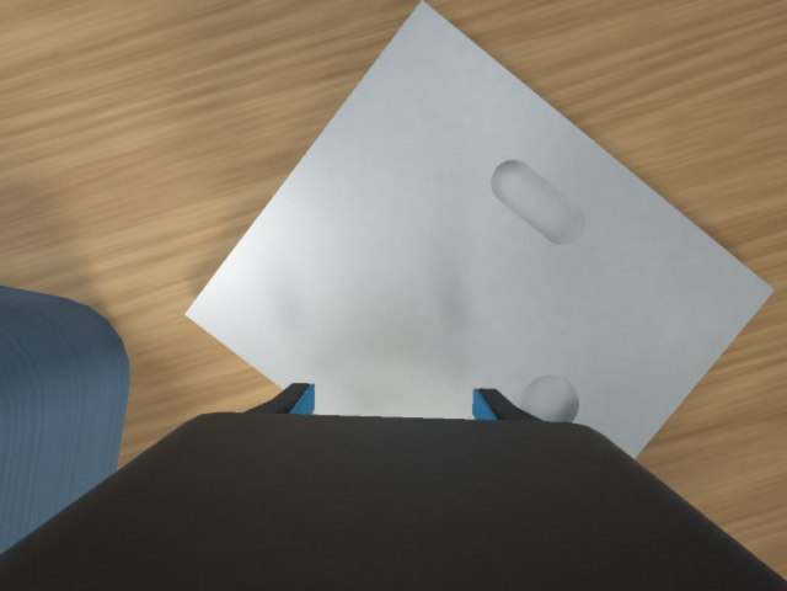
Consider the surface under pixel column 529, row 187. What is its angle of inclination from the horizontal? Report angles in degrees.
0

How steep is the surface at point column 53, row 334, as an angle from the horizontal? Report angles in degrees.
90

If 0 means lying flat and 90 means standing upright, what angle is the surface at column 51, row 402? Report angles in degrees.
90

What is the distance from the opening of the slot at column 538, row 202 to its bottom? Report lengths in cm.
0.5

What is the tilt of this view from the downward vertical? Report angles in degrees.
3

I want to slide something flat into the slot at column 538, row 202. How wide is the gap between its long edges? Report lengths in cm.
2.0

